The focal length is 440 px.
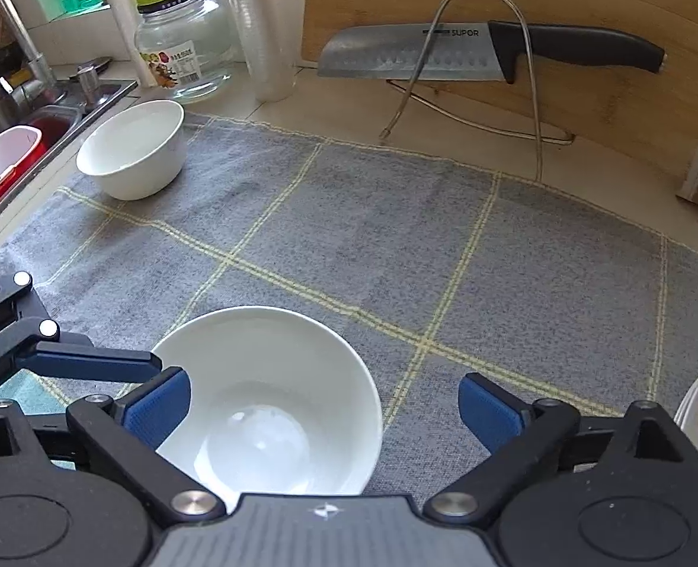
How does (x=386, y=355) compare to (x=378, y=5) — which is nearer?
(x=386, y=355)

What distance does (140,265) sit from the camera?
12.44 inches

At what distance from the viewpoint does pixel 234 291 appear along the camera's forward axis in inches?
11.59

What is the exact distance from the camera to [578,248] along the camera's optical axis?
285mm

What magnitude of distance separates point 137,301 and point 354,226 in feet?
0.56

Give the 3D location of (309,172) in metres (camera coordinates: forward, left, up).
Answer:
(0.356, 0.033, 0.092)

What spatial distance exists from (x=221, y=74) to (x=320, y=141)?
19.4 cm

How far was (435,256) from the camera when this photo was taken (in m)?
0.29

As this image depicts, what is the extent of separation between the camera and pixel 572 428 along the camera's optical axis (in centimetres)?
7.9

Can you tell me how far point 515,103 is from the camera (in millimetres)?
297

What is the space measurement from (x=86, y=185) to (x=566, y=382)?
460 millimetres

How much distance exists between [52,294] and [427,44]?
14.35 inches

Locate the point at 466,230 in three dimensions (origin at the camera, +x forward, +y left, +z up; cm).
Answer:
(30.6, -8.4, 3.8)

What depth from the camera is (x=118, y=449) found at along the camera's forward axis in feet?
0.22

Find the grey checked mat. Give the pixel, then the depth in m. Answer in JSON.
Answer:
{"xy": [341, 234], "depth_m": 0.313}

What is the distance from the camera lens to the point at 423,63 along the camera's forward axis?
0.32 metres

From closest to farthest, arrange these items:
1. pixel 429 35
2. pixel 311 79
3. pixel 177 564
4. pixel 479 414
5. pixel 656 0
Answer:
pixel 177 564
pixel 479 414
pixel 656 0
pixel 429 35
pixel 311 79

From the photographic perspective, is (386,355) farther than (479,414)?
Yes
